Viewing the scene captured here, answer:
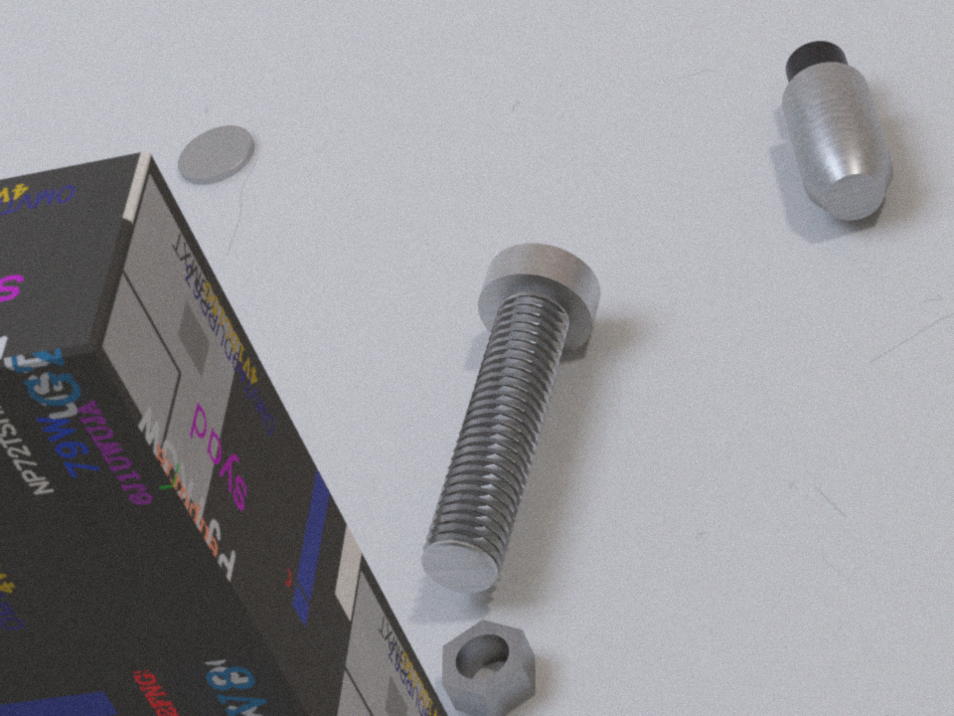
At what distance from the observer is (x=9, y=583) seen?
361 millimetres

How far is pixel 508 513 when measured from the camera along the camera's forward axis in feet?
1.704

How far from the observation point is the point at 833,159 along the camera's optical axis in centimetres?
55.5

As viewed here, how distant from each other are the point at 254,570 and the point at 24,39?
0.389 m

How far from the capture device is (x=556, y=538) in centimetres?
52.9

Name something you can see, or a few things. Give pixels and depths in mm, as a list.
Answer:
- bolt (507,407): 532 mm
- plug (835,132): 559 mm

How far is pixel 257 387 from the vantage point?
377mm

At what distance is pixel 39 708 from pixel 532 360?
18.5cm

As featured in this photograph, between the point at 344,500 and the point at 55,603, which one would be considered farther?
the point at 344,500

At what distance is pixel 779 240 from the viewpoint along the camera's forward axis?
22.44 inches

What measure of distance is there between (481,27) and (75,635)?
0.322 metres

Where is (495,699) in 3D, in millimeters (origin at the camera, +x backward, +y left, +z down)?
(-497, -3, 64)

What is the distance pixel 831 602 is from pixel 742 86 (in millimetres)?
159

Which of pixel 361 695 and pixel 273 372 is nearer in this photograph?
pixel 361 695

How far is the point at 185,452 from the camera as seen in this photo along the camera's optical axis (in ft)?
1.143

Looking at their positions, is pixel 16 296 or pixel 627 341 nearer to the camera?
pixel 16 296

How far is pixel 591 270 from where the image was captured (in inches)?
21.97

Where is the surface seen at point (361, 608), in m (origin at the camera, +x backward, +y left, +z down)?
(-0.404, 0.018, 0.038)
